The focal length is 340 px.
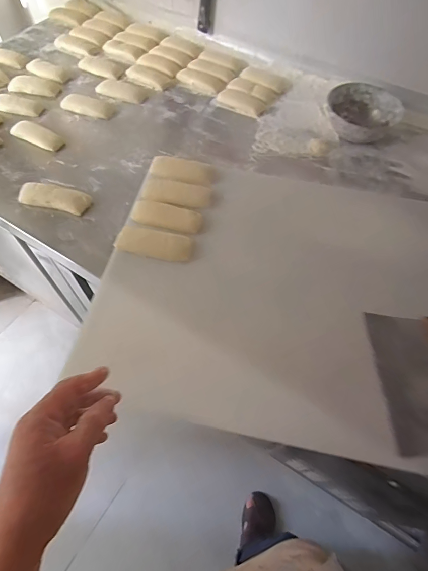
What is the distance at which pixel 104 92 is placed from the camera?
32.65 inches

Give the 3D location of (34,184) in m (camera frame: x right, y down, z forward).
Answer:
(-0.343, -0.193, 0.649)

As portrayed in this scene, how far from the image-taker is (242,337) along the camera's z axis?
544 mm

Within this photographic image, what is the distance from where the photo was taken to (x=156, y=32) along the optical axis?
37.55 inches

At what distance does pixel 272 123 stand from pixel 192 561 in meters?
1.336

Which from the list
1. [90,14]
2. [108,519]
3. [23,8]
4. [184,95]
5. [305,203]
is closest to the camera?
[305,203]

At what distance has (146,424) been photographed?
1.210m

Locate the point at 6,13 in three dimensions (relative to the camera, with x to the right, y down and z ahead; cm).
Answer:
(-77.6, -101.7, 127.2)

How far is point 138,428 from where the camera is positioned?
1.208m

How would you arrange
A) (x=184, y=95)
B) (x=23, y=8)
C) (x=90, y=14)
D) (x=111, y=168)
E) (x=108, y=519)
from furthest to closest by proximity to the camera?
(x=23, y=8) → (x=108, y=519) → (x=90, y=14) → (x=184, y=95) → (x=111, y=168)

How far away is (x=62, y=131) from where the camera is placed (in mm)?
774

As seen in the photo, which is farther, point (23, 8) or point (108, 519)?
point (23, 8)

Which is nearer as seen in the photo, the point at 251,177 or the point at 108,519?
the point at 251,177

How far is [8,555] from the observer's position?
0.237m

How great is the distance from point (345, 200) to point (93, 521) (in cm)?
120.1

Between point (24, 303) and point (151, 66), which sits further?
point (24, 303)

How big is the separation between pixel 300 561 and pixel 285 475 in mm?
670

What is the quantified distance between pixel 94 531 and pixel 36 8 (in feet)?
5.972

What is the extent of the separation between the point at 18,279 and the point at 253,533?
115.7cm

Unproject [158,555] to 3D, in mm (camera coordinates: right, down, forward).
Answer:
(-180, 881, 1109)

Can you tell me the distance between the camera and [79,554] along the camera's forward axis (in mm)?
1045

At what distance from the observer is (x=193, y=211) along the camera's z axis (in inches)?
24.58

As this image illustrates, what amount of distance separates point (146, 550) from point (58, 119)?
129.7 cm
